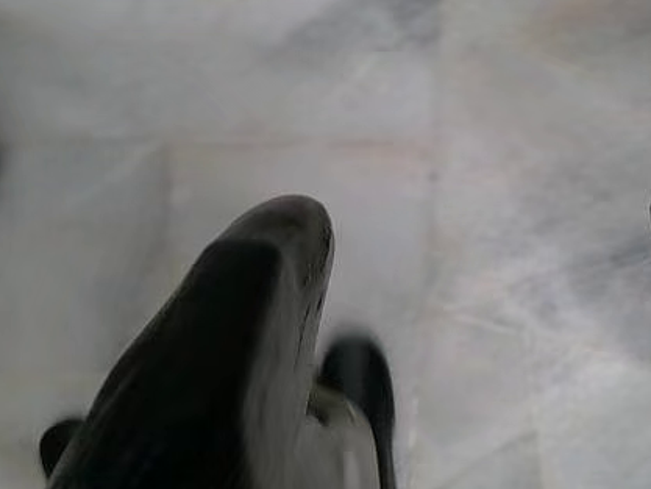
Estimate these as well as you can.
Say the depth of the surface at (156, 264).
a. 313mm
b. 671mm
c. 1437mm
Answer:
b. 671mm
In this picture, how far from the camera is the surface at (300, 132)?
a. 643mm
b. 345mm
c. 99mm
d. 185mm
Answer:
a. 643mm
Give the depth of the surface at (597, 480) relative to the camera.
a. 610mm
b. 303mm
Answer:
a. 610mm
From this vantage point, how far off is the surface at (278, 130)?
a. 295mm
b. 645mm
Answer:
b. 645mm
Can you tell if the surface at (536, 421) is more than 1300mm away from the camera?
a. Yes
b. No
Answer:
b. No
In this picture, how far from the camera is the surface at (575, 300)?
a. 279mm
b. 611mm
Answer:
b. 611mm
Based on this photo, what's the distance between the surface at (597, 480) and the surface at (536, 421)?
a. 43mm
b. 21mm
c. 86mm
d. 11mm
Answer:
c. 86mm
